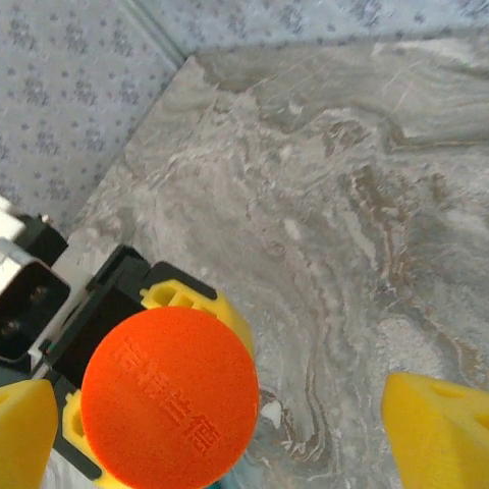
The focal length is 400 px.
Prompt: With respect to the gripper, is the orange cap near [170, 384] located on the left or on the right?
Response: left

